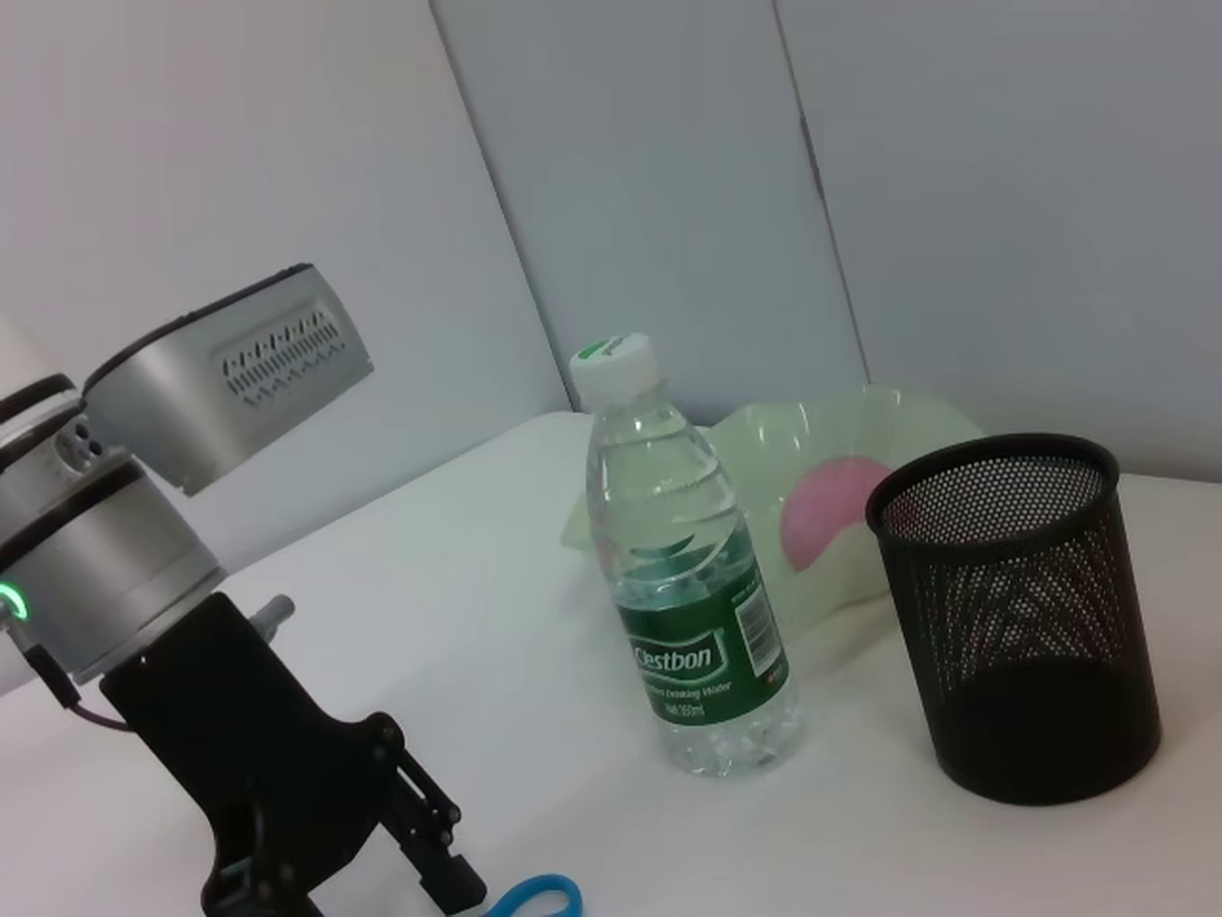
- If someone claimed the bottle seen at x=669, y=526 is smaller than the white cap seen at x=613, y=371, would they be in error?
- yes
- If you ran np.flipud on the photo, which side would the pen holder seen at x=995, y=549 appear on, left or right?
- right
